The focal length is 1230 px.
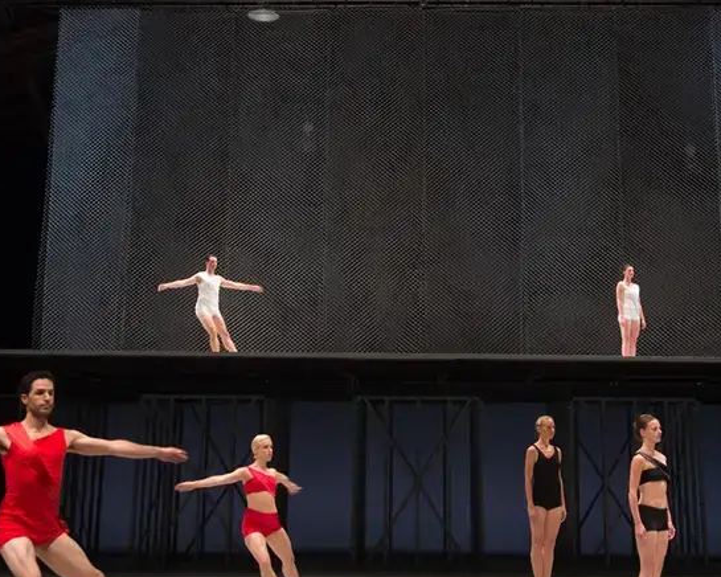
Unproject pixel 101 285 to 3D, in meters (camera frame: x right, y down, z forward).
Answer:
(-4.20, -0.08, 20.31)

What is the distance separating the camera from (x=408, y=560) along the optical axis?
19310 millimetres

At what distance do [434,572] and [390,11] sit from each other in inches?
376

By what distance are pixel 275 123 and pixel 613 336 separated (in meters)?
6.62

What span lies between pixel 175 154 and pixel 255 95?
66.3 inches

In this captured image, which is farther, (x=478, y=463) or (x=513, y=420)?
(x=513, y=420)

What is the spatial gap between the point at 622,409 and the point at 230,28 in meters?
9.22

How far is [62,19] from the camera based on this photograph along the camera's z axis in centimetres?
2116

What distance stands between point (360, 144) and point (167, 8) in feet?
13.7

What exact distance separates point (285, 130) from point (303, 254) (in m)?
2.19

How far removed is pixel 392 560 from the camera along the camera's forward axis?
19.0 metres

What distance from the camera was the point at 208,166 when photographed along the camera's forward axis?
67.6ft

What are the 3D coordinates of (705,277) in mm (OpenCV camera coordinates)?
(5647, -188, 20033)

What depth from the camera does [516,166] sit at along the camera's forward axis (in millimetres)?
20438

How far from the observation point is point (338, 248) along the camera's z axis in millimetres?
20310

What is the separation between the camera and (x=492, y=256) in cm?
2019

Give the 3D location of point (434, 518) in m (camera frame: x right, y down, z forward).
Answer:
(1.27, 3.87, 21.40)

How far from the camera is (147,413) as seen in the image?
60.5 feet

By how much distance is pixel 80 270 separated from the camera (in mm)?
20398
